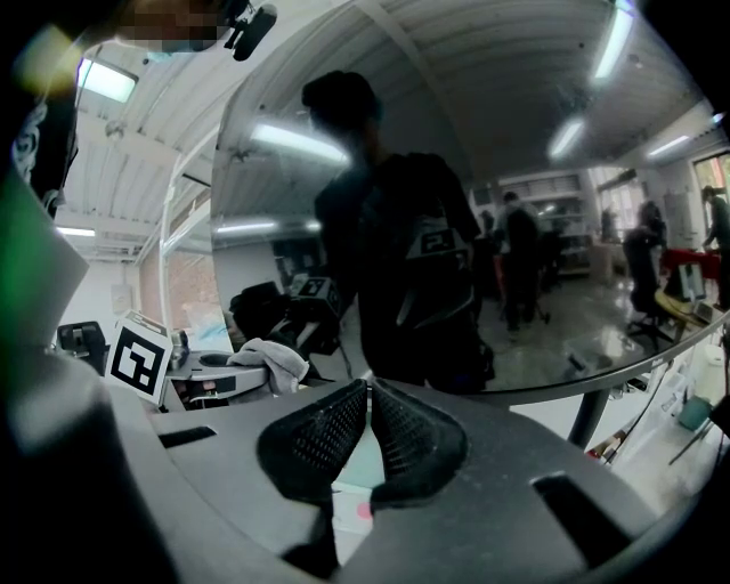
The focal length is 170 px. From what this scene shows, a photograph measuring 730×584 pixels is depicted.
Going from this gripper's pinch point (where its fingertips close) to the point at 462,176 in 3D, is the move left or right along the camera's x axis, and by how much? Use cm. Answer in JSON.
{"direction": "right", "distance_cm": 8.1}

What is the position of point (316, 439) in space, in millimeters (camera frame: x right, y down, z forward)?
(-23, 65, 61)

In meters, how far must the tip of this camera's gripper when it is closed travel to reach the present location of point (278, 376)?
0.144

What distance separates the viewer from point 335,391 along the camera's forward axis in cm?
8.3

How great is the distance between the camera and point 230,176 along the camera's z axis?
0.219m

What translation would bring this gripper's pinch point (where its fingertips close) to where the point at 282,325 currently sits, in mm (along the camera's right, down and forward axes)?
(-109, -10, 109)

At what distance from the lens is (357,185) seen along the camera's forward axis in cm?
13.9

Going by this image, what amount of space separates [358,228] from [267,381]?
0.711 feet

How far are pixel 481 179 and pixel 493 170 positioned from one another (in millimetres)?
20

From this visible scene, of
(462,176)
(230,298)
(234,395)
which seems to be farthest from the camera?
(230,298)

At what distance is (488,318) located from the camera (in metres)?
0.123

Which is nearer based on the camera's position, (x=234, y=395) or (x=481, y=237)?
(x=481, y=237)

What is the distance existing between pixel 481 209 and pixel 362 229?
0.099 meters

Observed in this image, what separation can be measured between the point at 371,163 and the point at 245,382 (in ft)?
0.880

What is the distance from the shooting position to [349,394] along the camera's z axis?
8.6 centimetres

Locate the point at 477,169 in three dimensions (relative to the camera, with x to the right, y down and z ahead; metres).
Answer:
(0.088, -0.102, 0.111)

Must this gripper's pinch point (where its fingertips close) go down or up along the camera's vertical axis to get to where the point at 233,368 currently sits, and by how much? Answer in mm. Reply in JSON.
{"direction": "down", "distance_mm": 37}

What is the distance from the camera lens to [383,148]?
0.127 meters

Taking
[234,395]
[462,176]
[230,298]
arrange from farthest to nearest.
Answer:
1. [230,298]
2. [234,395]
3. [462,176]

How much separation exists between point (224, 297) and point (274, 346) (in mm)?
184

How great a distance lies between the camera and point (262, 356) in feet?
0.620

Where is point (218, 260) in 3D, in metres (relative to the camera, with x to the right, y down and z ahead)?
(-0.288, -0.063, 0.266)

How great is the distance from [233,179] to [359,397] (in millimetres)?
363

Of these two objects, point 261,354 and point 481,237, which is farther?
point 261,354

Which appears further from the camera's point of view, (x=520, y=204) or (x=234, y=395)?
(x=234, y=395)

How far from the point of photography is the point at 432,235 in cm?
12.7

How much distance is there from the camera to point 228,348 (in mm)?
369
